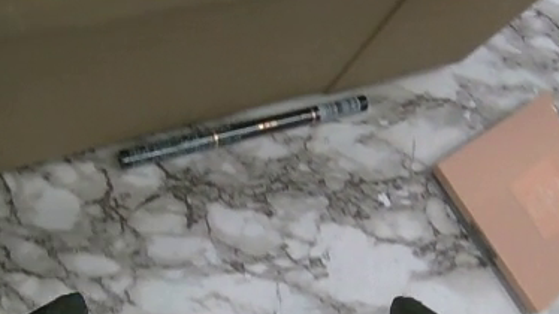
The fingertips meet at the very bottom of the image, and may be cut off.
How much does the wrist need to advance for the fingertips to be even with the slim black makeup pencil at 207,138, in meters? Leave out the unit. 0.149
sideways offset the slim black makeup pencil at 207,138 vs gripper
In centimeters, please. left: 2.2
